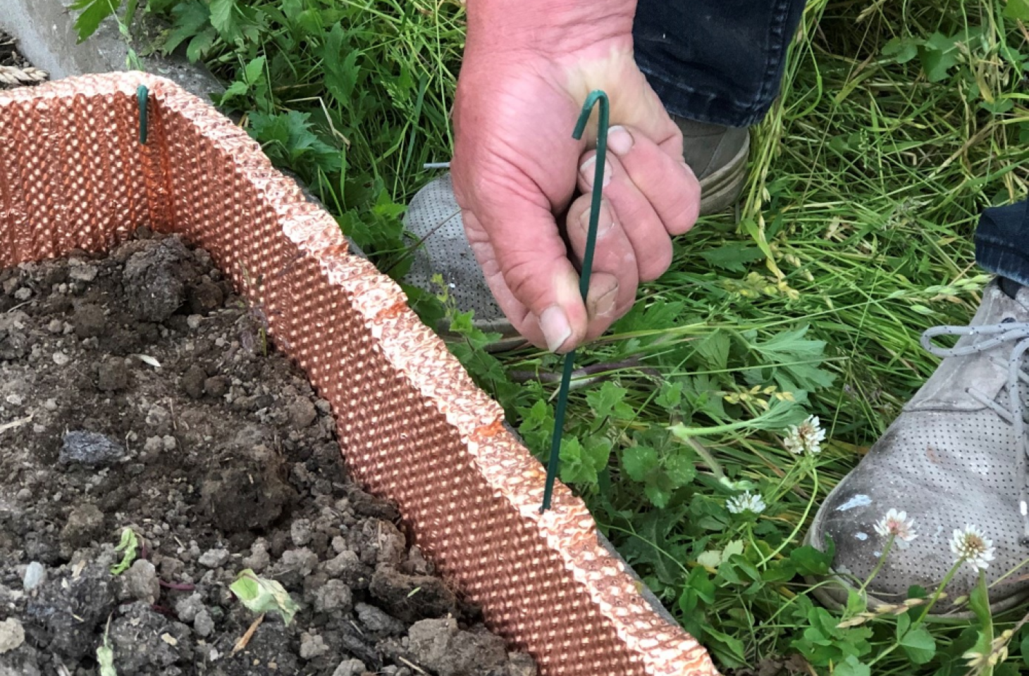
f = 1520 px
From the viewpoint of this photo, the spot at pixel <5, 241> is 71.7 centimetres away.
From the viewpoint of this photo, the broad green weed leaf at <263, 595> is 59.2 centimetres away.
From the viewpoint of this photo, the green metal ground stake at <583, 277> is 57.3 centimetres away.
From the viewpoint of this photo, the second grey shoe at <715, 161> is 92.0 centimetres away.
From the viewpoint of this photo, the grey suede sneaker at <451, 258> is 84.5 centimetres away.
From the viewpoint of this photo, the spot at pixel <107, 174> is 72.4 centimetres away.
